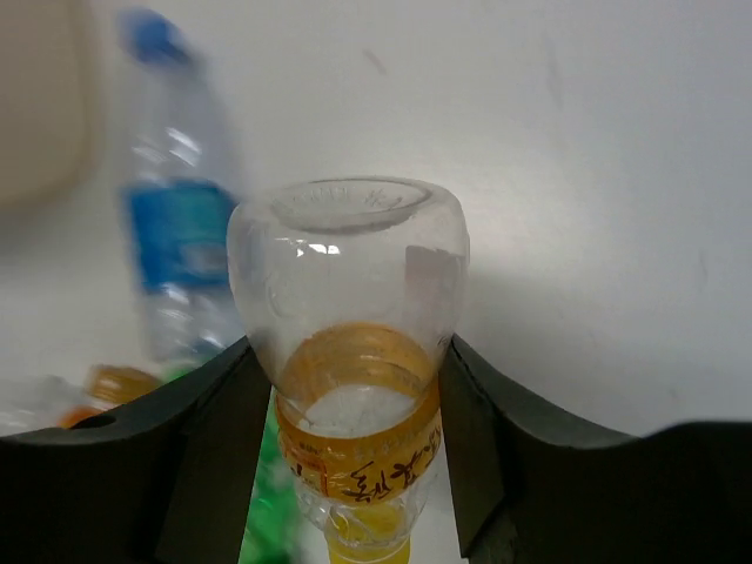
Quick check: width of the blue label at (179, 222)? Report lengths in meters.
around 0.053m
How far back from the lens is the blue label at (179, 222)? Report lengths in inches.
around 10.7in
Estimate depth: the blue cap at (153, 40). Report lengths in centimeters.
around 29.4cm
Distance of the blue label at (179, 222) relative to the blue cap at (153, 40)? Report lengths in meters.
around 0.126m
